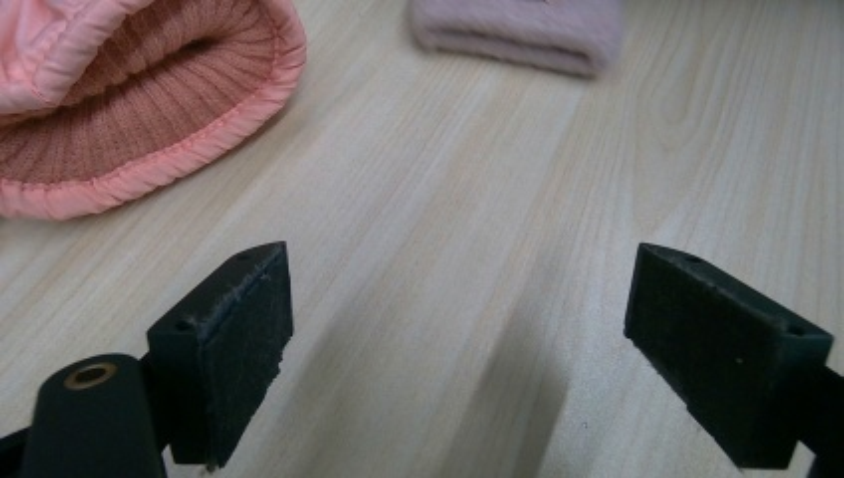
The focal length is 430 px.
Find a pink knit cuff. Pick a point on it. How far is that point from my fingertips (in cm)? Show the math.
Where the fingertips would meet: at (459, 267), depth: about 11.4 cm
Pink knit cuff: at (516, 30), depth: about 16.1 cm
Ahead = object depth - fingertip depth = 16.1 - 11.4 = 4.7 cm
Right of the fingertips: about 2.6 cm
Down from the fingertips: about -8.6 cm
Straight-line distance = sqrt(ahead^2 + right^2 + down^2) = sqrt(4.7^2 + 2.6^2 + (-8.6)^2) = 10.1 cm
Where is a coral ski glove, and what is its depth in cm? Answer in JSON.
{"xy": [150, 98], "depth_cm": 12.0}
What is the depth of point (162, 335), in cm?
6.1
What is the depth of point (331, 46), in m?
0.17
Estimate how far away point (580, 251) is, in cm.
13.7
